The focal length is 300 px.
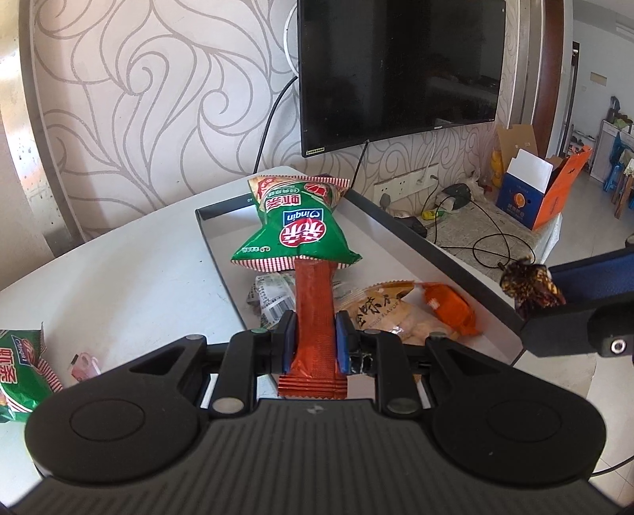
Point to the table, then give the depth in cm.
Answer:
(138,270), 28.9 cm

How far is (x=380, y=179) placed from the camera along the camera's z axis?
2.778ft

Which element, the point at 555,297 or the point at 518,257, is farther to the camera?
the point at 518,257

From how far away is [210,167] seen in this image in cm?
53.2

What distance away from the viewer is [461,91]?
748 millimetres

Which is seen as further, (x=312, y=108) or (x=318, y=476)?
(x=312, y=108)

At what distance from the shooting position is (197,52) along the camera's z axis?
39.8 centimetres

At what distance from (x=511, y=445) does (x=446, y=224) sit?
3.494 feet

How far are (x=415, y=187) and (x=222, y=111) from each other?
0.710 metres

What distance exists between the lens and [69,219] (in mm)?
368

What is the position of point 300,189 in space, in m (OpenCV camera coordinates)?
(-0.014, -0.053, 0.267)

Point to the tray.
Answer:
(209, 233)

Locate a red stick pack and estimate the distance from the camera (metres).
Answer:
(315, 317), 0.151 metres

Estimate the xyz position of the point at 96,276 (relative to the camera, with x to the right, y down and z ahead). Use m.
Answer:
(-0.262, 0.034, 0.280)

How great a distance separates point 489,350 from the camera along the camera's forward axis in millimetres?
197

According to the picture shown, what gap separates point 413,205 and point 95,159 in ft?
3.178

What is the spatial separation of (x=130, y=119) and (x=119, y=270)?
0.276 meters

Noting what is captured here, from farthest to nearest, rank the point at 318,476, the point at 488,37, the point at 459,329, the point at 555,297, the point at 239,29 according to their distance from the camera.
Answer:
the point at 488,37
the point at 239,29
the point at 459,329
the point at 555,297
the point at 318,476

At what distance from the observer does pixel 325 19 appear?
1.339ft

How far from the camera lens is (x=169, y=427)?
47 mm
